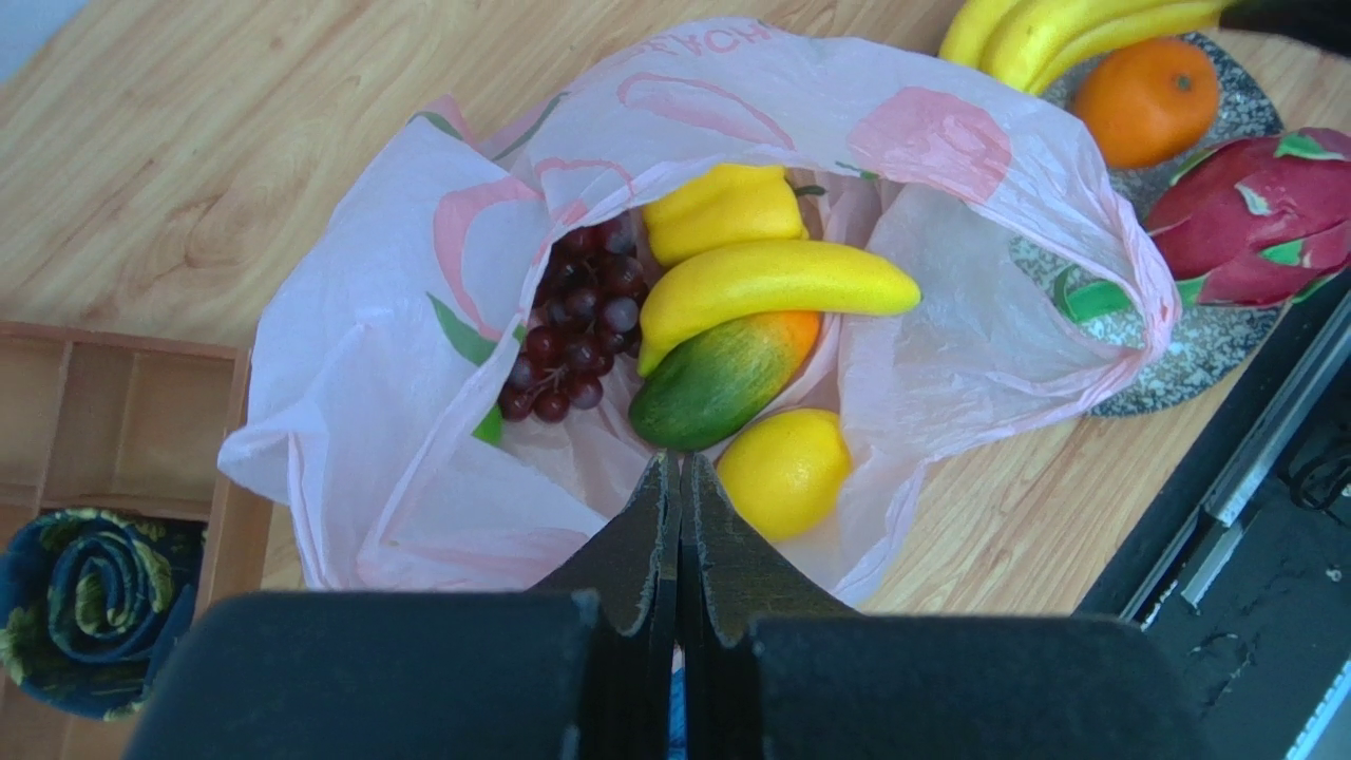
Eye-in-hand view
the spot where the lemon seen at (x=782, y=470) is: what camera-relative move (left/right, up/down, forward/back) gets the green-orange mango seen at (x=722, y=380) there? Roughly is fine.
3 cm to the right / 5 cm down / 1 cm back
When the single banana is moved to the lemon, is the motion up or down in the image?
down
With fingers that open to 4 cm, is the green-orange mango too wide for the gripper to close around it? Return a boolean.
true
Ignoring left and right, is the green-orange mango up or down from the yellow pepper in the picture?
down
